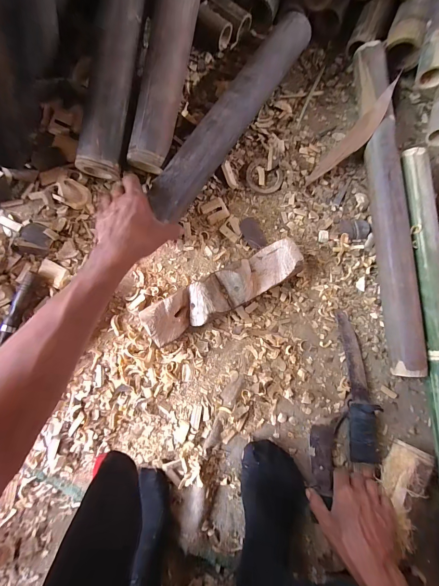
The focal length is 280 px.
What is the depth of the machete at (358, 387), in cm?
52.3
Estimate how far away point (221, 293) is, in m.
0.479
